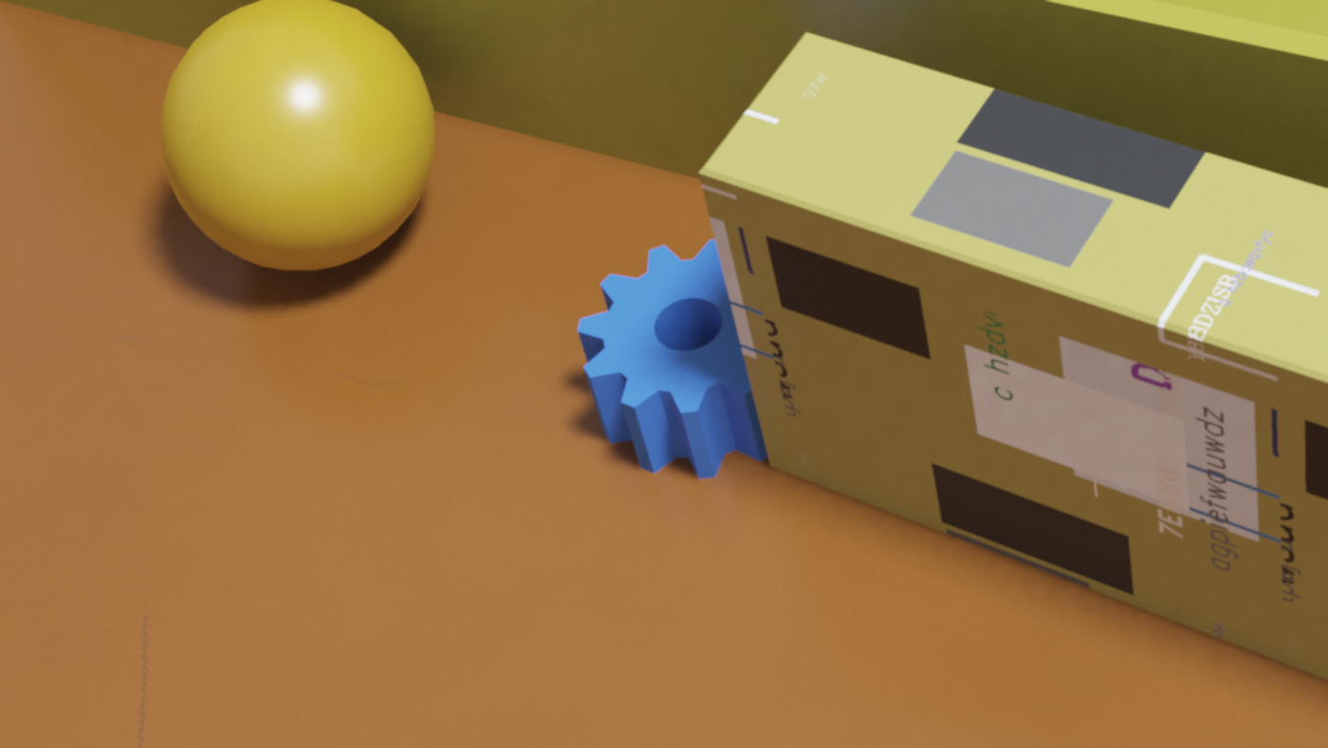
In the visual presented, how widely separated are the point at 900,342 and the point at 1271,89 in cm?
8.0

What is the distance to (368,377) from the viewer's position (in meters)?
0.583

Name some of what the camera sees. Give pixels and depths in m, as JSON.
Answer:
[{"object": "gear", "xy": [672, 364], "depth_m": 0.543}]

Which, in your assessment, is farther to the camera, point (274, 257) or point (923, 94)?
point (274, 257)

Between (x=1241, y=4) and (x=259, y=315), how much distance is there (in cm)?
21.8

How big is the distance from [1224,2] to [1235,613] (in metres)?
0.162

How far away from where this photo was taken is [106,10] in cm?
66.3

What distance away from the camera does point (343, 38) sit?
0.573 metres

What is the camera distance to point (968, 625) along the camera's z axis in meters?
0.519

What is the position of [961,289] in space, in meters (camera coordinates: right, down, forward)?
(0.049, -0.014, 0.469)

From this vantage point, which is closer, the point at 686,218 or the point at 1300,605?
the point at 1300,605

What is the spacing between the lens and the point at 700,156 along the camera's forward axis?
1.955 feet

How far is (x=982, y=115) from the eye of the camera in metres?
0.482

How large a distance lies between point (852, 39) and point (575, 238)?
0.085m

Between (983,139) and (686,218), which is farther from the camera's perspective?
(686,218)

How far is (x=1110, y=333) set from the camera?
45.6cm

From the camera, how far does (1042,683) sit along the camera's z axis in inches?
19.99

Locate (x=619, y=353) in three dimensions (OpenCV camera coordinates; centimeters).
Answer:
(-0.8, -0.4, 54.8)
